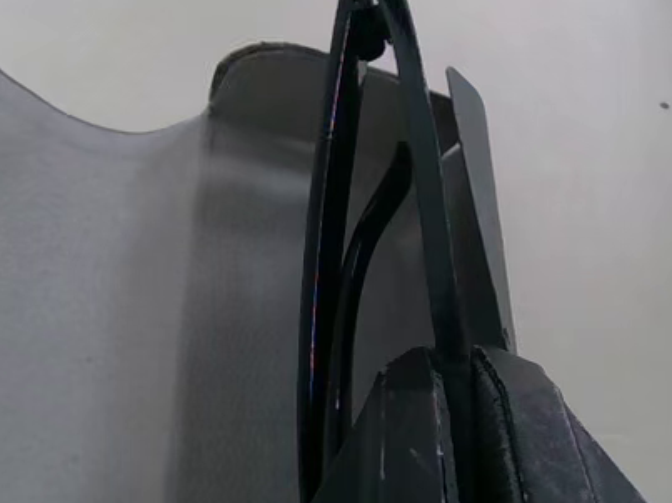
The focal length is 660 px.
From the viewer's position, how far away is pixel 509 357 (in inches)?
3.27

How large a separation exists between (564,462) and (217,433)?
7.5cm

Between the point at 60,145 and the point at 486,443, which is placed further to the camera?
the point at 60,145

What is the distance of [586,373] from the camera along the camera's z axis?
14.3cm

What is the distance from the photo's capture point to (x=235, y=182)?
149 mm

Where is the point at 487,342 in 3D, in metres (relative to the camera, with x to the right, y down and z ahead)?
(0.021, 0.013, 0.089)

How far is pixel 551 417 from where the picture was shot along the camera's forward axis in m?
0.069

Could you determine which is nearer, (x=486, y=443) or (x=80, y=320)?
(x=486, y=443)

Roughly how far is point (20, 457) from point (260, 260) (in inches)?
2.26

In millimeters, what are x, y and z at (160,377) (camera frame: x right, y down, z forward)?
(-33, 24, 126)

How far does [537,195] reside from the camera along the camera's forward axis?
0.538 feet

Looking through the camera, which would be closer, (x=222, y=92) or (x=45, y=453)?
(x=45, y=453)

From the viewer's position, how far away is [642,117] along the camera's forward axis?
7.22 inches

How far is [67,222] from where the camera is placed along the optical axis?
0.138 metres

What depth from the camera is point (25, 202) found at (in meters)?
0.138

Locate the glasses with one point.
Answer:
(372, 200)

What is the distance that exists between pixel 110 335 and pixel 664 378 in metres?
0.122

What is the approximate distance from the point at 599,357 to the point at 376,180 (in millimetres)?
66
